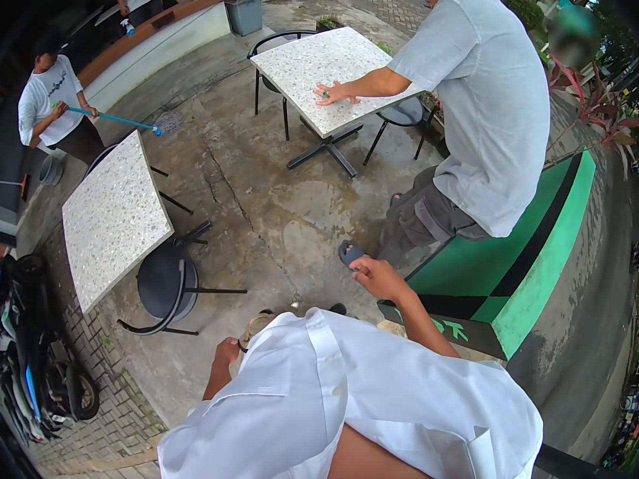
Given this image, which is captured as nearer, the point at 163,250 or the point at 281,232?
the point at 163,250

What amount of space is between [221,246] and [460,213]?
1357 millimetres

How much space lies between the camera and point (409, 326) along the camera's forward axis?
45.9cm

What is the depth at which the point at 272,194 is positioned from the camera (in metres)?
1.588

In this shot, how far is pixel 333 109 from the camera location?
854 millimetres

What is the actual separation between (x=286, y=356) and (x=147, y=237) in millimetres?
703

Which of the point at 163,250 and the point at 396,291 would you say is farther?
the point at 163,250

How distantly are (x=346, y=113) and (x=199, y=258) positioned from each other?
121.5 centimetres

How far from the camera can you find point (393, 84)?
506mm

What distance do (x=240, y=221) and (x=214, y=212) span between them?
193 millimetres

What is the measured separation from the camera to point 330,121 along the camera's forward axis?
84.3 cm

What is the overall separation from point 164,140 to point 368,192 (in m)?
1.661

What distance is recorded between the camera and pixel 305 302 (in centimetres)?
146.3

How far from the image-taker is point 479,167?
51.6cm

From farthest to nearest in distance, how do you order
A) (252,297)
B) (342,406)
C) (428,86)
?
(252,297), (428,86), (342,406)

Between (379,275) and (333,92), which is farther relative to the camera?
(333,92)

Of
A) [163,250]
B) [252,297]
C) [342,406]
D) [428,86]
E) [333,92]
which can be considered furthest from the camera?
[252,297]

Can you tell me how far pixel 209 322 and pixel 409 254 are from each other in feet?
4.579

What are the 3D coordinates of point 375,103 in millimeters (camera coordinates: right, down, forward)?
(225, -557, 874)

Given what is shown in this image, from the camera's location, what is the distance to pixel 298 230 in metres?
1.550

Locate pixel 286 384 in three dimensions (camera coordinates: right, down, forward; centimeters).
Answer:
(-3.9, 16.4, 24.3)

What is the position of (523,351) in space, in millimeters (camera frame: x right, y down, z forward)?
(2425, 1291, 1925)

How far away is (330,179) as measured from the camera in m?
1.639
